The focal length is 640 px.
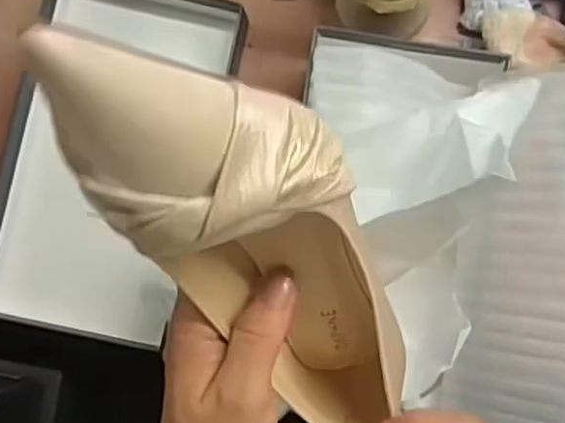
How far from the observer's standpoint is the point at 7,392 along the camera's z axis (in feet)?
1.988

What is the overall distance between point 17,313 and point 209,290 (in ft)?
1.240

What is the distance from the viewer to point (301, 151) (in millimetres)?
213

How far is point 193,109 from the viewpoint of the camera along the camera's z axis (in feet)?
0.628

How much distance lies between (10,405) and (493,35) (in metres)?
0.536

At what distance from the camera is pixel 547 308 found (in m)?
0.430

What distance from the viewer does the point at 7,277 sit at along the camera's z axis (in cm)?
58.9

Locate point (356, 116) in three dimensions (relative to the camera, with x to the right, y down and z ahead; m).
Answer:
(0.058, -0.072, 0.496)

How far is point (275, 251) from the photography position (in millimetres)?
292

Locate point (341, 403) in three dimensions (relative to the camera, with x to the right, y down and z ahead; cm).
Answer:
(3.2, 10.5, 34.1)

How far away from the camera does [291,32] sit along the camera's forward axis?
1.968ft

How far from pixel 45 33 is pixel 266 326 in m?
0.151

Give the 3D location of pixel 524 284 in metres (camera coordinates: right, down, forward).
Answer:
(0.177, 0.053, 0.444)

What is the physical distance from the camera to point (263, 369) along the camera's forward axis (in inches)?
10.65

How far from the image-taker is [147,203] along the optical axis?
19.8 centimetres

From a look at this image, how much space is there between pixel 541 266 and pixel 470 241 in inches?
2.65

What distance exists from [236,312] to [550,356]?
25.4cm

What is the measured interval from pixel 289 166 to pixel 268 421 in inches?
4.88
